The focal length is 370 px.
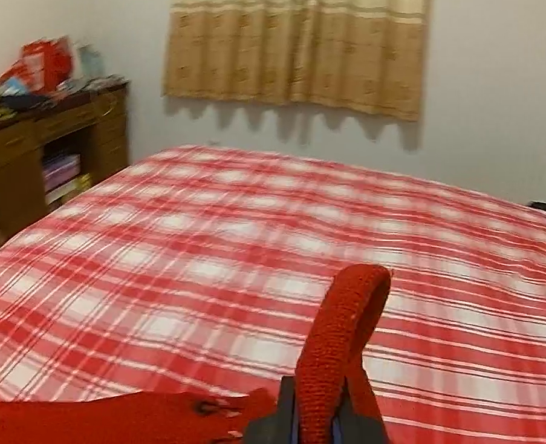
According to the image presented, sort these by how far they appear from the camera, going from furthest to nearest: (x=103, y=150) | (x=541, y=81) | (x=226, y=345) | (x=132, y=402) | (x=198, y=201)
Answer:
(x=103, y=150)
(x=541, y=81)
(x=198, y=201)
(x=226, y=345)
(x=132, y=402)

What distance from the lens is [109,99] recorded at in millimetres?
2130

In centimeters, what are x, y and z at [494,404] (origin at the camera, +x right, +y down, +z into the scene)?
(30.6, 24.2, 39.9)

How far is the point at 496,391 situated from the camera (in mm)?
422

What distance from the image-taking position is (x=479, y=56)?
1.623 meters

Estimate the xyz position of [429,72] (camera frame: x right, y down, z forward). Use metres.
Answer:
(0.798, -0.834, 1.753)

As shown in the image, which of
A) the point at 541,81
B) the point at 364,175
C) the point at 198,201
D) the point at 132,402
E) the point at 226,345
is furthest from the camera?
the point at 541,81

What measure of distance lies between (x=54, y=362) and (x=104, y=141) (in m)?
2.025

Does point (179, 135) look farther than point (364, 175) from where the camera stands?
Yes

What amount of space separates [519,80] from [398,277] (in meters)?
1.663

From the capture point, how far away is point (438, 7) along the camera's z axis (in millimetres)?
1599

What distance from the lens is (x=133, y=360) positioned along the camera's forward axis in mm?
469

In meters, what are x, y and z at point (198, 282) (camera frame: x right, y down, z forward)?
(-0.132, 0.103, 0.637)

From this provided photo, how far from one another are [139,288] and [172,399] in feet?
0.843

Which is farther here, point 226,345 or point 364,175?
point 364,175

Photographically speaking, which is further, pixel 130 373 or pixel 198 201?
pixel 198 201

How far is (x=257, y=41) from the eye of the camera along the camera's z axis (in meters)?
1.908

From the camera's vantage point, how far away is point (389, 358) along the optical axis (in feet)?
1.591

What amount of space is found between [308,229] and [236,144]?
154.4 cm

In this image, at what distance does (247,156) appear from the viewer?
4.215 feet

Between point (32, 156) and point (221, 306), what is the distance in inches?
65.21

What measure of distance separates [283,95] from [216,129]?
1.688 ft

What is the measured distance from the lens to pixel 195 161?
48.91 inches
